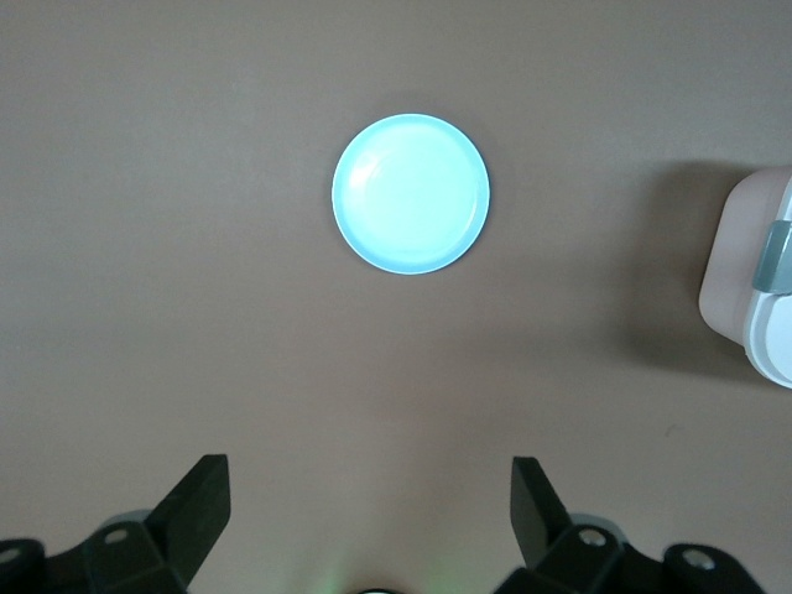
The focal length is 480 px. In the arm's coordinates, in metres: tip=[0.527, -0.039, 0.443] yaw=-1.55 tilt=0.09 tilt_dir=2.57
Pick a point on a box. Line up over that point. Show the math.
Box: at (757, 291)
Spot straight below the gripper: (410, 294)
Offset right in the image: about 0.329 m
Offset up in the image: about 0.021 m
Image right, in the arm's axes = (cos(yaw), sin(yaw)) = (cos(-1.55), sin(-1.55)) = (0.021, -1.000)
Image up, in the arm's axes = (-sin(yaw), cos(yaw)) = (1.000, 0.021)
Move = offset right * image right + offset up * image up = 0.329 * (0.021, -1.000) + 0.021 * (1.000, 0.021) = (0.028, -0.329) m
Goal = tip + move = (0.527, -0.039) + (0.028, -0.329) = (0.555, -0.368) m
Distance to move = sqrt(0.028^2 + (-0.329)^2) = 0.330 m
Lined up already (within 0.02 m)? 0.330 >= 0.02, so no
